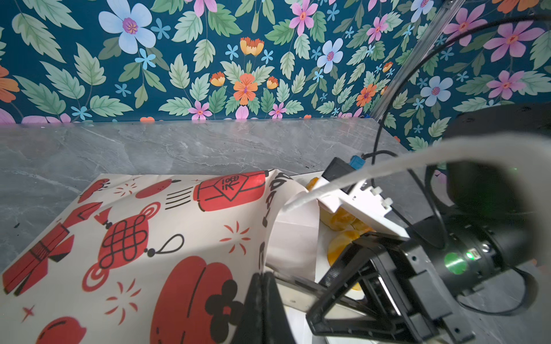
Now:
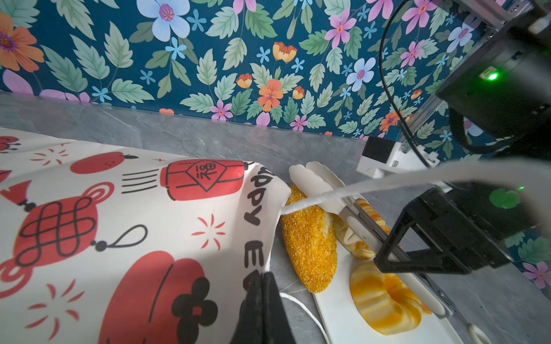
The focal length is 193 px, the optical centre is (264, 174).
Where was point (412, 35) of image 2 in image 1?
[374, 11]
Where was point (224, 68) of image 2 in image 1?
[195, 70]
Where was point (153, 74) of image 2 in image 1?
[128, 86]
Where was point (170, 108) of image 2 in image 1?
[150, 116]
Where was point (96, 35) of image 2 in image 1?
[66, 57]
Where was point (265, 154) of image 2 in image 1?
[246, 147]
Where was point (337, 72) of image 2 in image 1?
[307, 57]
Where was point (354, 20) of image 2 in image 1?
[315, 5]
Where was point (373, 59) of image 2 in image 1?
[340, 40]
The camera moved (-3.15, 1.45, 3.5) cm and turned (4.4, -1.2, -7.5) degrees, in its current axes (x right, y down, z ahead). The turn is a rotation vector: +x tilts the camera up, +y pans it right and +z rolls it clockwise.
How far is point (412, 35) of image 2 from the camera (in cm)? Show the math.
Same point in image 1: (374, 11)
Lens distortion: small, but non-square pixels can throw off triangulation
Depth by eye ≈ 51.3 cm
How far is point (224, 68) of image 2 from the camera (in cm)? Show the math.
Same point in image 1: (195, 70)
Lens distortion: small, but non-square pixels can throw off triangulation
Depth by eye ≈ 44.5 cm
